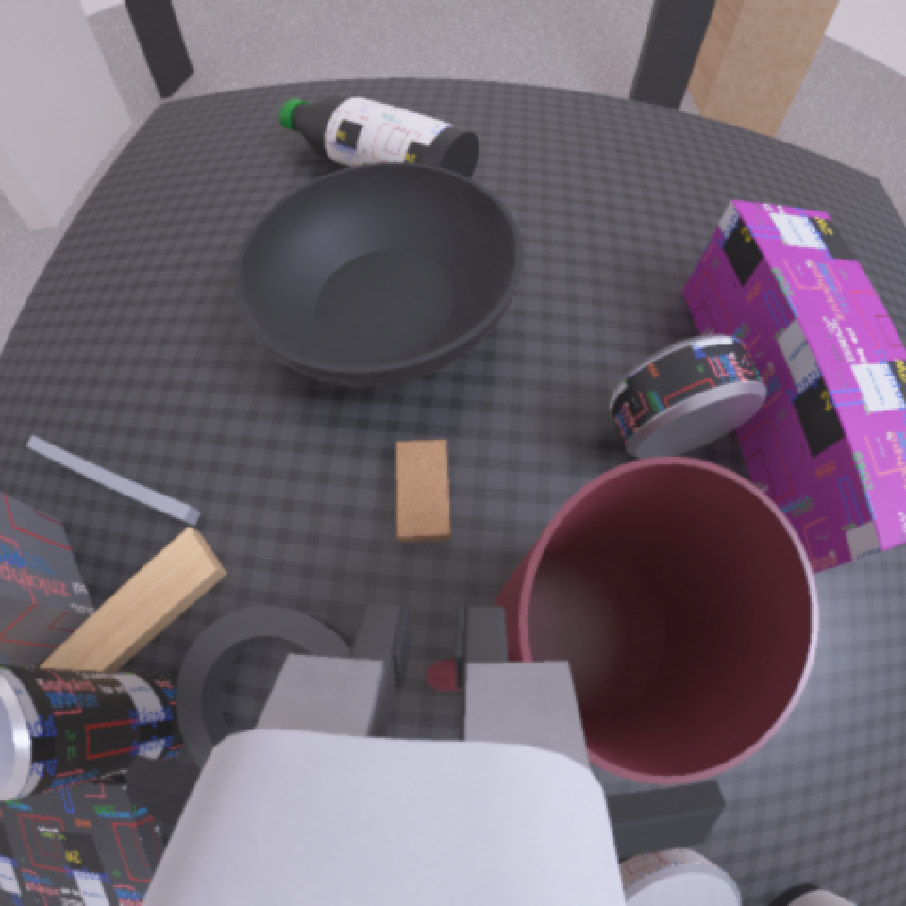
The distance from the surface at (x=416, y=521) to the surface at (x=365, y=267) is 19 centimetres.
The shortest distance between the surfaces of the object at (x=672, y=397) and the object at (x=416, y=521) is 9 centimetres.
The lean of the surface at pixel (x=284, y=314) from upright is 49°.
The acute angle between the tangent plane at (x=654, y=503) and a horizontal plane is 90°.
